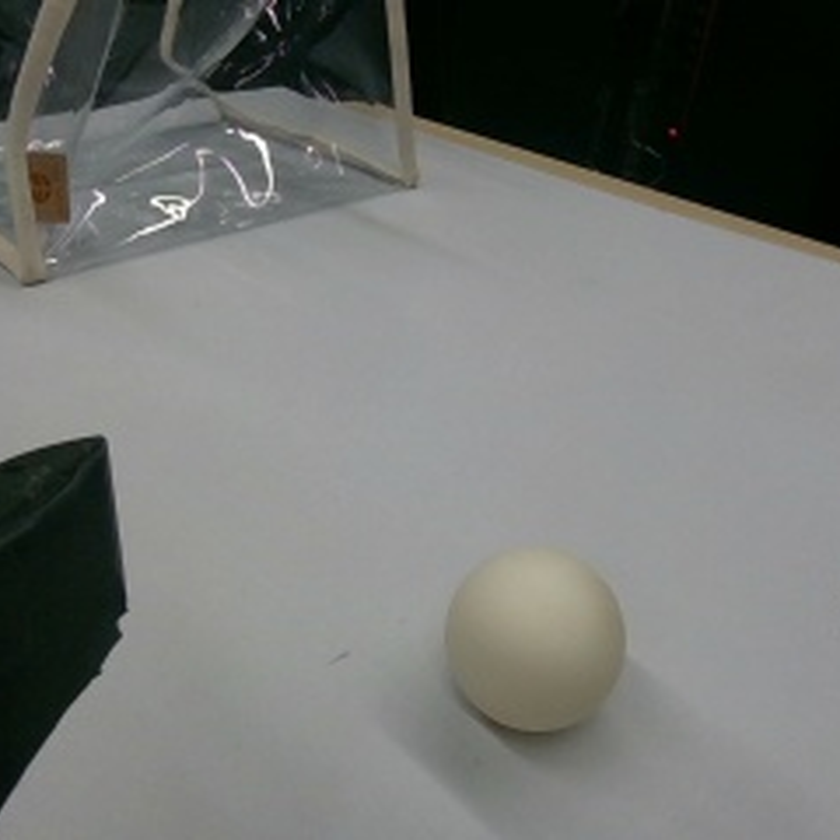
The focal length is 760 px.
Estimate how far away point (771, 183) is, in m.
1.629
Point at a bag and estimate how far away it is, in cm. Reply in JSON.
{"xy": [159, 145], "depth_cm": 51.8}
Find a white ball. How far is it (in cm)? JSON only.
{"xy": [533, 631], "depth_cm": 16.0}
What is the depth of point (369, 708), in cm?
17.7
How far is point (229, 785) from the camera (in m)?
0.159
